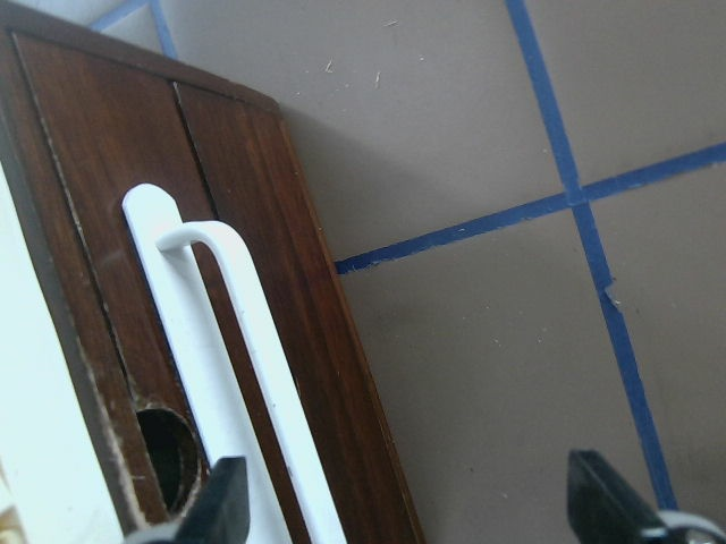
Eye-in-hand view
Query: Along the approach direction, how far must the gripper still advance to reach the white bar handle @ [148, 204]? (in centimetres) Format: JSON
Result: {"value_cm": 5.5}
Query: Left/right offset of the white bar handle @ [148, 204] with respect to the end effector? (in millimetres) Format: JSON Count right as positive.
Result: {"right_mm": -98}
